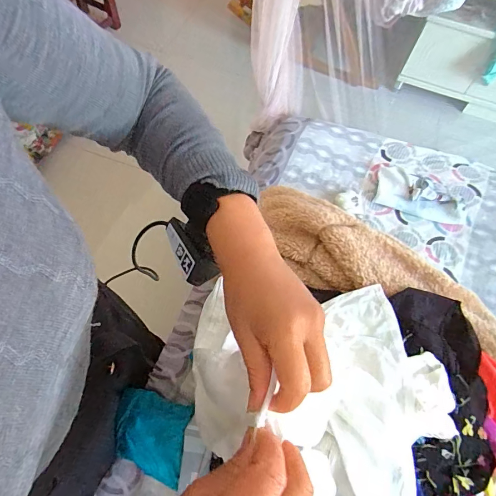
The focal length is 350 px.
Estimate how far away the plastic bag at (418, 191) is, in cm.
99.5
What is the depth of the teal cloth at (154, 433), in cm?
70.5
